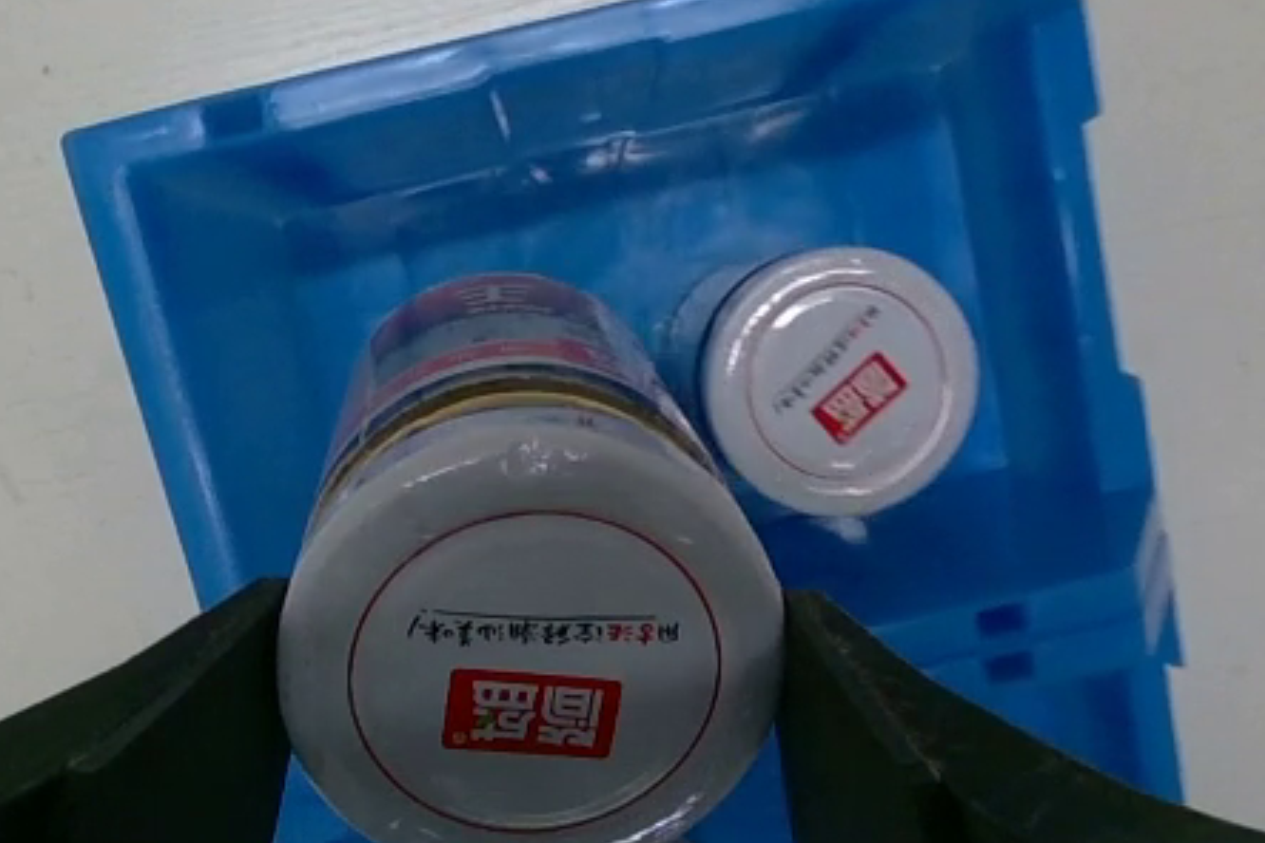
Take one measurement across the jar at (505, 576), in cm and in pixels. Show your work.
Physical size ≈ 5.7 cm
Edges: (310, 517), (779, 660)
Apparent size = sqrt((779 - 310)^2 + (660 - 517)^2) = 490 px
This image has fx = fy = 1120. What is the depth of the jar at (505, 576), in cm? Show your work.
Distance = focal length * physical size / apparent size = 1120 * 5.7 / 490 = 13.0 cm
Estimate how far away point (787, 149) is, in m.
0.335
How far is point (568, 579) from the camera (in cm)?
12.5
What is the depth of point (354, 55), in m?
0.333
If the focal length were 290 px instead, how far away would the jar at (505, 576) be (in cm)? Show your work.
Distance = focal length * physical size / apparent size = 290 * 5.7 / 490 = 3.4 cm
